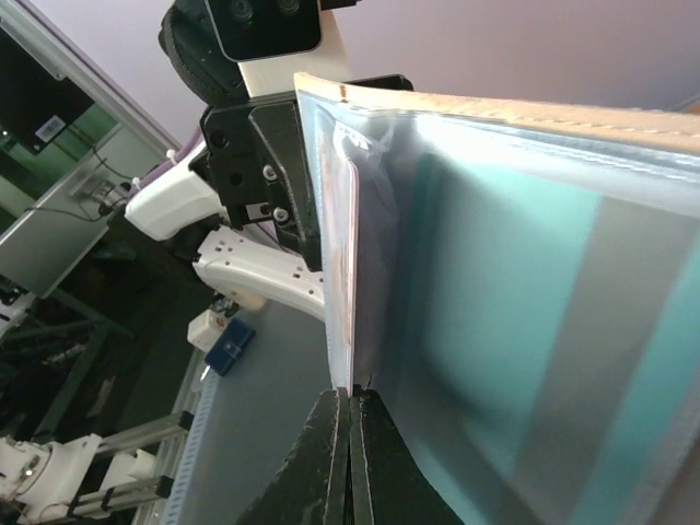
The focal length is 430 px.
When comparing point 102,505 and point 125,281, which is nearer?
point 102,505

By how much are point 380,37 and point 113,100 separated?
411mm

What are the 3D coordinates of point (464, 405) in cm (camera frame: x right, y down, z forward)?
(2.9, 3.6, 10.5)

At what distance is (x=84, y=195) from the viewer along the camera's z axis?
2.678 feet

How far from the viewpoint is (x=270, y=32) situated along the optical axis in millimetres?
171

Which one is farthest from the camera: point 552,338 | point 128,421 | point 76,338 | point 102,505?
point 76,338

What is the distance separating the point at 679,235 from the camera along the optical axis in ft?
0.215

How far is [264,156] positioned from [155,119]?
610 mm

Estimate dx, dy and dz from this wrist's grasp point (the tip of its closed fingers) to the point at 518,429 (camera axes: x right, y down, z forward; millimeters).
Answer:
(38, 4, 0)

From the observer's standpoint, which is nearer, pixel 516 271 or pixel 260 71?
pixel 516 271

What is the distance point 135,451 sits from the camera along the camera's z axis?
0.829 meters

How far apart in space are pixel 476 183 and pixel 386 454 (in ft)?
0.177

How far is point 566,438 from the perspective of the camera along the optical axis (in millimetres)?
89

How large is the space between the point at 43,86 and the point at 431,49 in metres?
0.634

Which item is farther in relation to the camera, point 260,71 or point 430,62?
point 430,62

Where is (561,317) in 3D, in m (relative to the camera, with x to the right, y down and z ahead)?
(0.041, 0.011, 0.083)

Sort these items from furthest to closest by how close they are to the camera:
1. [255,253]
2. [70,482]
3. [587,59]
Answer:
[70,482] → [587,59] → [255,253]

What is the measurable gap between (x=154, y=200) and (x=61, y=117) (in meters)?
0.456

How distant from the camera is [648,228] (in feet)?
0.224

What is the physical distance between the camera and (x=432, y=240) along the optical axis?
10.1 cm

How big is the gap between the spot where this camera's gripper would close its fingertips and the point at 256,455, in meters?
0.611

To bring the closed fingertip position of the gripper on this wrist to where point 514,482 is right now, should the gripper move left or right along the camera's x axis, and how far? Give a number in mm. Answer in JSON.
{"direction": "right", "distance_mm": 39}

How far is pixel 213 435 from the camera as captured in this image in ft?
2.368

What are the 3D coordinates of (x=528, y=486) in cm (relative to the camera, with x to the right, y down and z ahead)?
(4.2, 5.3, 9.9)

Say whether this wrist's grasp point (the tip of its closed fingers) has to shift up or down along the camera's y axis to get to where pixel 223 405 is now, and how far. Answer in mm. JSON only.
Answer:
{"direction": "down", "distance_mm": 225}

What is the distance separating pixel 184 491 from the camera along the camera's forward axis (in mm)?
676

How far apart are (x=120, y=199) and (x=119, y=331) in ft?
10.320
